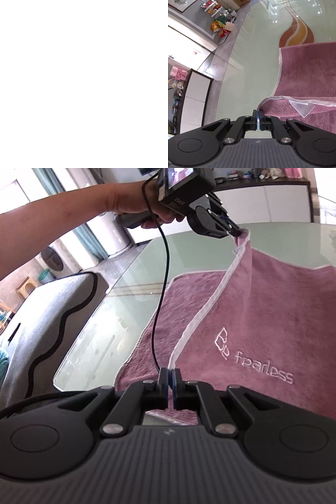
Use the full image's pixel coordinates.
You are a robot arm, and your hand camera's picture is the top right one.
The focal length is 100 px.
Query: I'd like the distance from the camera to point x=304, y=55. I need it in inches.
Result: 9.5
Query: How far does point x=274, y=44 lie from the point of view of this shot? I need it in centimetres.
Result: 33.1
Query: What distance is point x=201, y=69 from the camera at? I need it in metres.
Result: 2.271
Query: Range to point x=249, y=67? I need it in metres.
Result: 0.364
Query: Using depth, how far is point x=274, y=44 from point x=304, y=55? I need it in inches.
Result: 5.0
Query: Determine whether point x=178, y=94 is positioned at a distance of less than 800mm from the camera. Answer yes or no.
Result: no
